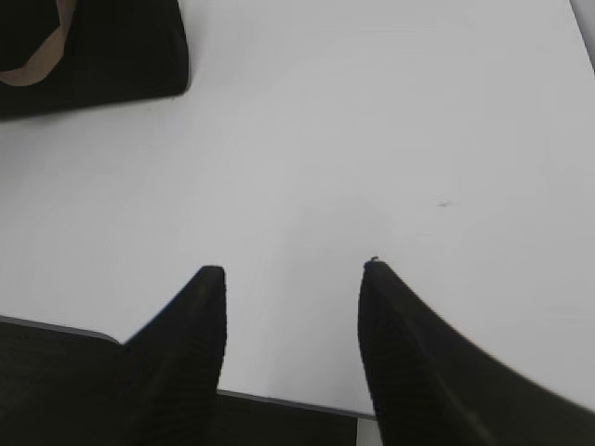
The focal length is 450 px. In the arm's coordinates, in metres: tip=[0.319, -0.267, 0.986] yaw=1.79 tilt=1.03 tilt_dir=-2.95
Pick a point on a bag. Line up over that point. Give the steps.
Bag: at (92, 46)
Going straight down, the gripper lands at: (276, 427)
Error right in the picture ≈ -0.151 m
Error up in the picture ≈ 0.268 m
Picture right, in the arm's axes = (cos(yaw), sin(yaw)) = (cos(1.79), sin(1.79)) = (-0.217, 0.976)
Picture up, in the arm's axes = (-sin(yaw), cos(yaw)) = (-0.976, -0.217)
Move = error right × picture right + error up × picture up = -0.151 × (-0.217, 0.976) + 0.268 × (-0.976, -0.217) = (-0.229, -0.206) m
New position = tip + move = (0.319, -0.267) + (-0.229, -0.206) = (0.090, -0.473) m
Length of the move = √((-0.229)² + (-0.206)²) = 0.308 m
Lined up to begin with (within 0.02 m)? 0.308 ≥ 0.02, so no
